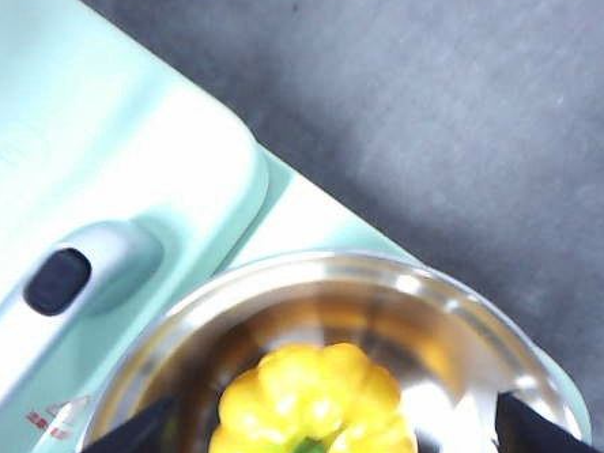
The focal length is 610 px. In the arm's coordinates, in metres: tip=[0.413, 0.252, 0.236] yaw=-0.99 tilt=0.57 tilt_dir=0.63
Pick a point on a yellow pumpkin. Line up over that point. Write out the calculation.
Yellow pumpkin: pixel (312, 452)
Going straight down, the gripper lands at: (344, 406)
Offset right in the image ≈ -0.012 m
Offset up in the image ≈ -0.016 m
Image right, in the arm's axes = (cos(yaw), sin(yaw)) = (cos(-0.99), sin(-0.99)) = (0.549, -0.836)
Image up, in the arm's axes = (-sin(yaw), cos(yaw)) = (0.836, 0.549)
Move = offset right * image right + offset up * image up = -0.012 * (0.549, -0.836) + (-0.016) * (0.836, 0.549) = (-0.020, 0.001) m
New position = tip + move = (0.413, 0.252) + (-0.020, 0.001) = (0.393, 0.253) m
Distance to move = sqrt((-0.020)^2 + 0.001^2) = 0.02002 m
Lined up already (within 0.02 m)? 0.02002 >= 0.02, so no
